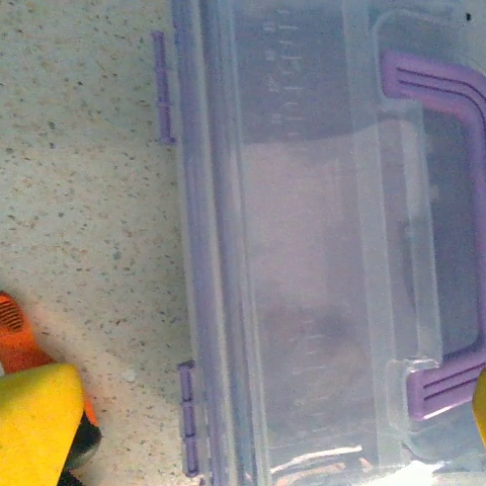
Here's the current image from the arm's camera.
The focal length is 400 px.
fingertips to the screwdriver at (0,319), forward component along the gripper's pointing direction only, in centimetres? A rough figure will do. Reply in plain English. For the fingertips to be even with the screwdriver at (0,319), the arm must advance 9 cm.
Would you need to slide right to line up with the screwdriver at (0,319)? No.
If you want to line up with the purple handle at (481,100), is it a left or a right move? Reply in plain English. Relative to the end effector, the purple handle at (481,100) falls on the right.
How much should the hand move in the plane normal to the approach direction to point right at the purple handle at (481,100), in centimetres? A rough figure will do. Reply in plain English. Aligning the claw with the purple handle at (481,100) in the gripper frame takes 8 cm to the right and 5 cm up.
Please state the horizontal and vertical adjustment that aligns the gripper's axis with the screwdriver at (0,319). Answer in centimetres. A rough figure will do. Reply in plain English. The alignment correction needed for the screwdriver at (0,319) in the gripper's frame is 14 cm to the left and 5 cm down.
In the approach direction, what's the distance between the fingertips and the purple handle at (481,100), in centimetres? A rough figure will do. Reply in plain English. The fingertips would come level with the purple handle at (481,100) after a forward move of 10 cm.
